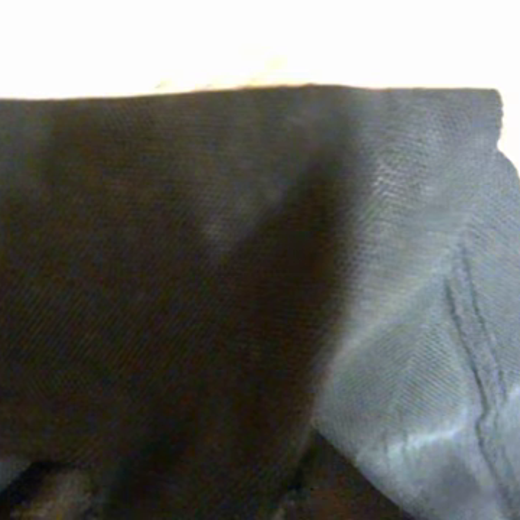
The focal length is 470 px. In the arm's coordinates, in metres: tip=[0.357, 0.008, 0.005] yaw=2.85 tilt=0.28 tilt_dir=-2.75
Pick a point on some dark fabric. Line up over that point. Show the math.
Dark fabric: pixel (106, 286)
Spot straight below the gripper: (181, 407)
Offset right in the picture ≈ -0.015 m
Offset up in the picture ≈ 0.026 m
Picture right, in the arm's axes = (cos(yaw), sin(yaw)) = (cos(2.85), sin(2.85)) = (-0.958, 0.287)
Picture up, in the arm's axes = (-sin(yaw), cos(yaw)) = (-0.287, -0.958)
Move = offset right × picture right + offset up × picture up = -0.015 × (-0.958, 0.287) + 0.026 × (-0.287, -0.958) = (0.007, -0.029) m
New position = tip + move = (0.357, 0.008) + (0.007, -0.029) = (0.364, -0.021) m
Length of the move = √(0.007² + (-0.029)²) = 0.030 m
Lined up already (within 0.02 m)? 0.030 ≥ 0.02, so no
